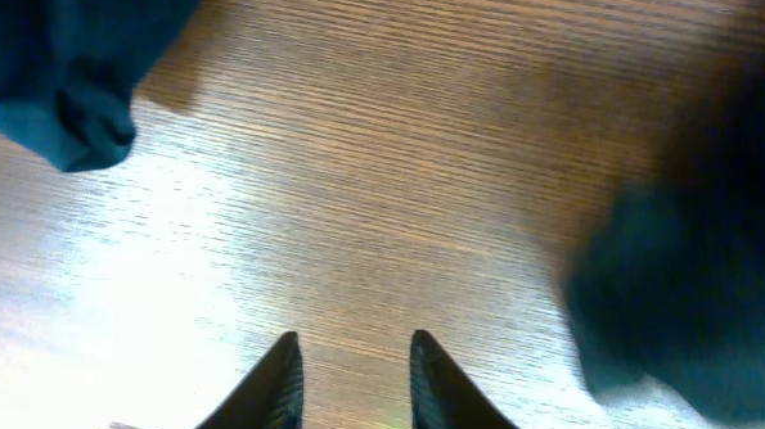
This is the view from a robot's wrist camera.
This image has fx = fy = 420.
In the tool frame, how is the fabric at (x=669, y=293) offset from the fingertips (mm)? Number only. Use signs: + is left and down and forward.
[-112, 22, 49]
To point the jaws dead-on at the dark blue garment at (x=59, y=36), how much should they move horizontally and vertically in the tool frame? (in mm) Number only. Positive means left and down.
[75, -65]
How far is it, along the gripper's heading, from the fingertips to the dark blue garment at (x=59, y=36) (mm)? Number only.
41
